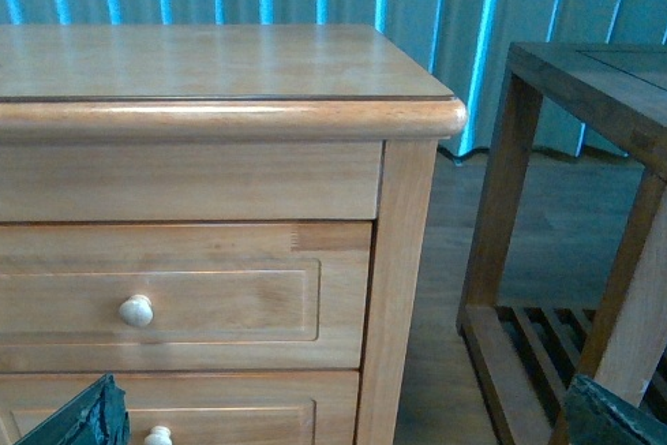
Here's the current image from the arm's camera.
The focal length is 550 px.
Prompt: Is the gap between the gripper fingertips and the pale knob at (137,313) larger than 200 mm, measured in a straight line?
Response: Yep

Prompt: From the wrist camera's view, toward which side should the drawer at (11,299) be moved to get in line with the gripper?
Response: right

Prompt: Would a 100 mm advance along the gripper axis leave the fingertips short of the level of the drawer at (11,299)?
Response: Yep

